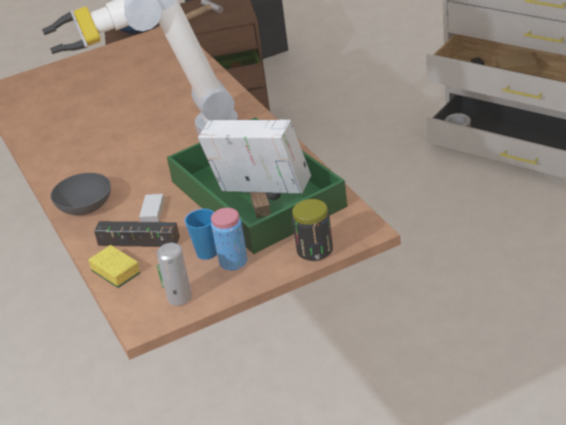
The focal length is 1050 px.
The vector from point column 128, row 380 to the sponge @ column 114, row 266 has a length of 106 cm.
Of the jar @ column 312, row 230 and the bowl @ column 81, row 193, the one with the larger depth is the bowl.
Seen from the camera, point column 550, row 293 lies at a depth of 337 cm.
Along the camera's viewing axis, the sponge @ column 114, row 266 is 231 cm out.
Checking the block @ column 260, row 204 against point column 281, row 27, the farther from the camera turns out to be point column 281, row 27.
